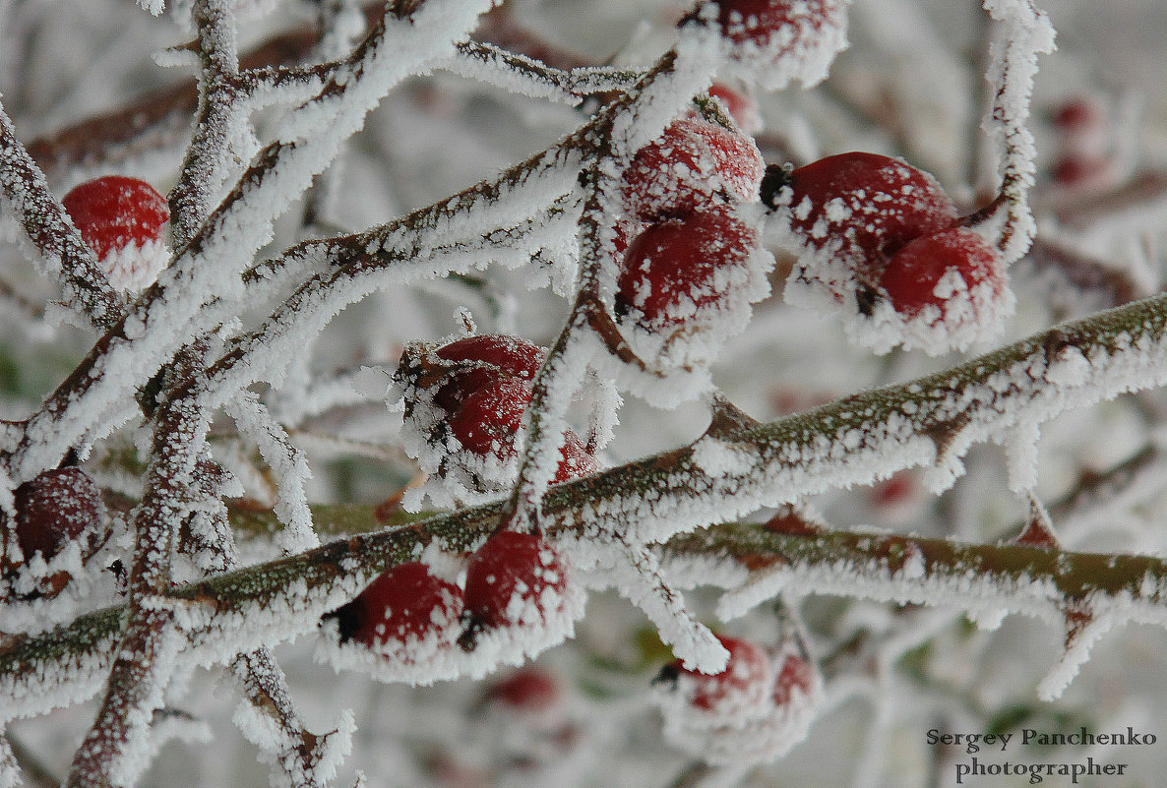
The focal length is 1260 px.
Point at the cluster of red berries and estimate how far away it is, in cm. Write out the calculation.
Position in the image: (463, 613)
Endpoints: (342, 641), (569, 585)
Apparent size = √((569 − 342)² + (641 − 585)²) = 234 px
Actual size ≈ 2.0 cm
Distance = focal length × actual size ÷ apparent size = 1260 × 2.0 ÷ 234 = 10.8 cm
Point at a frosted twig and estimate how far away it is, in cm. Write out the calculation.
Position in the image: (596, 263)
Endpoints: (520, 525), (666, 52)
Apparent size = √((666 − 520)² + (525 − 52)²) = 495 px
Actual size ≈ 4.4 cm
Distance = focal length × actual size ÷ apparent size = 1260 × 4.4 ÷ 495 = 11.2 cm
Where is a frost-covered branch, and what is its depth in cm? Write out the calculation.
Position in the image: (537, 74)
Endpoints: (453, 60), (633, 86)
Apparent size = √((633 − 453)² + (86 − 60)²) = 182 px
Actual size ≈ 1.9 cm
Distance = focal length × actual size ÷ apparent size = 1260 × 1.9 ÷ 182 = 13.2 cm
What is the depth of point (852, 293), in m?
0.12
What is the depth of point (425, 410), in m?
0.14
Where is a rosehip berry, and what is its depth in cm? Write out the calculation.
Position in the image: (864, 206)
Endpoints: (772, 201), (954, 211)
Apparent size = √((954 − 772)² + (211 − 201)²) = 182 px
Actual size ≈ 1.8 cm
Distance = focal length × actual size ÷ apparent size = 1260 × 1.8 ÷ 182 = 12.5 cm
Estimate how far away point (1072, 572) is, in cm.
13.4
